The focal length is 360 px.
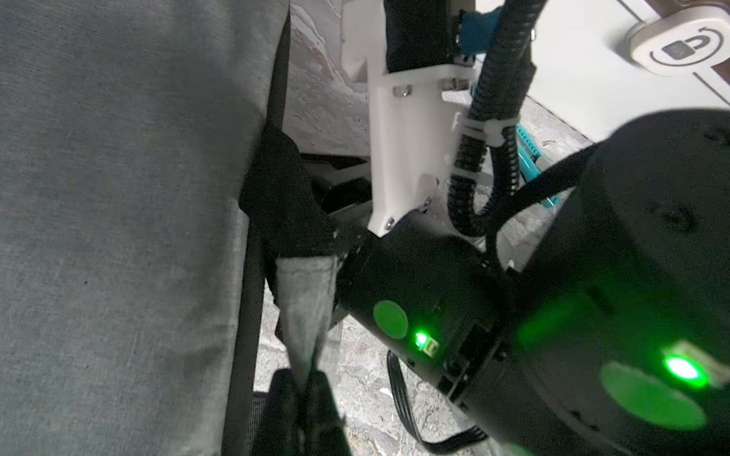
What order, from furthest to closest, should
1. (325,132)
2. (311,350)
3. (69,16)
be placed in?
(325,132)
(69,16)
(311,350)

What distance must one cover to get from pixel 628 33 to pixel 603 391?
0.313 meters

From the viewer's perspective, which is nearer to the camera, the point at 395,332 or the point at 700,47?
the point at 395,332

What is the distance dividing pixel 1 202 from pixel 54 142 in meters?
0.033

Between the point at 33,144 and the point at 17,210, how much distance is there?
0.030 metres

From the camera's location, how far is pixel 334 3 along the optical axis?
293 millimetres

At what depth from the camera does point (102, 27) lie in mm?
163

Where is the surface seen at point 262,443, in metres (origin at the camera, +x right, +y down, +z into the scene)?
(-0.021, 0.040, 0.072)

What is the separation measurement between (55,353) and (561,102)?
1.479 ft

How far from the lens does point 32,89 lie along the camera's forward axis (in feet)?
0.468

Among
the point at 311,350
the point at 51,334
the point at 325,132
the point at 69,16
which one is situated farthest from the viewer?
the point at 325,132

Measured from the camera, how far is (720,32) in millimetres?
291

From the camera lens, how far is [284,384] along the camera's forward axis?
8.8 centimetres

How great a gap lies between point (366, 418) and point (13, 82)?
295 mm

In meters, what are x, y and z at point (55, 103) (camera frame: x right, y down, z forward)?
(-0.150, -0.056, 0.147)

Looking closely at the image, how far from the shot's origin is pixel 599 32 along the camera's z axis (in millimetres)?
311

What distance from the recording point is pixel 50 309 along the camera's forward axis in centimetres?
13.5

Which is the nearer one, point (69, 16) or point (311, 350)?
point (311, 350)

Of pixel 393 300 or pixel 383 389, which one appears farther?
pixel 383 389

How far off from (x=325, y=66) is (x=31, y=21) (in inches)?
7.58

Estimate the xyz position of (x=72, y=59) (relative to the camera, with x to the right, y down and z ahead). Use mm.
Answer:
(-147, -79, 153)

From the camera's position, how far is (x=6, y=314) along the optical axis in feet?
0.415

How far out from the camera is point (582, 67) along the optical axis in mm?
343
